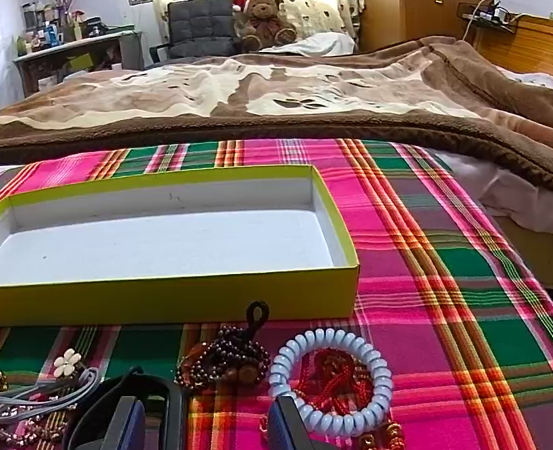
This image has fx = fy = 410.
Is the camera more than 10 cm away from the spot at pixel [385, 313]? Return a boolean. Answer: true
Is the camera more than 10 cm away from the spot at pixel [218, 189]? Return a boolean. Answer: true
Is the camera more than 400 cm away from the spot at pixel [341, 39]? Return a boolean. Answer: false
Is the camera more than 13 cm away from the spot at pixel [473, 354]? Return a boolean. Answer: true
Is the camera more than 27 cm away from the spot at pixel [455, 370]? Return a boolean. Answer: false
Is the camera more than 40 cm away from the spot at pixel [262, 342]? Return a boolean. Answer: false
